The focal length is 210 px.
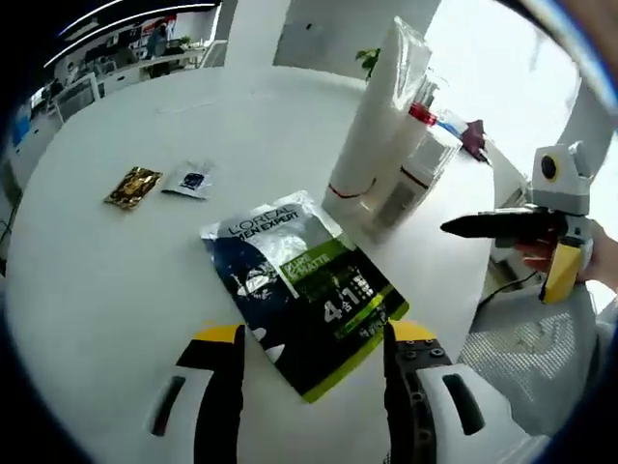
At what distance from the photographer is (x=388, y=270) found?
0.185m

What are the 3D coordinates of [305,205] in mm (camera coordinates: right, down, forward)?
(-8, -27, 205)

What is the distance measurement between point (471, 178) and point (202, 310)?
0.718m

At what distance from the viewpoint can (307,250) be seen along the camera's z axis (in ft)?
0.563

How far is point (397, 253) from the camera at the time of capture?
0.201 m

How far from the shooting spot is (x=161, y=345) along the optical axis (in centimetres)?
9.7

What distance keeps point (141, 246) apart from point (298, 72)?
1.051 metres

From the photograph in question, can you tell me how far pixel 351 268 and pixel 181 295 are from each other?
0.459 feet

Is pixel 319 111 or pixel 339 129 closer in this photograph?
pixel 339 129

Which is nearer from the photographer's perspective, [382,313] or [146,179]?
[382,313]

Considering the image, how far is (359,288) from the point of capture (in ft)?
0.534

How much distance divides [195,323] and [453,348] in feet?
0.754

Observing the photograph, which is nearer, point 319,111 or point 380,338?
point 380,338

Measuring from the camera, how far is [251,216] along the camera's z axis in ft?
0.594

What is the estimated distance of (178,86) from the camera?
406 millimetres

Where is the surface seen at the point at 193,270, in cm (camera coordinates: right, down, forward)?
(-9.3, 3.0, 13.8)

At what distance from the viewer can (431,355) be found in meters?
0.066

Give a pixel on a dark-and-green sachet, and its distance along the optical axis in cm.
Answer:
[304,285], 15.2 cm

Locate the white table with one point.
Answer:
(106, 289)
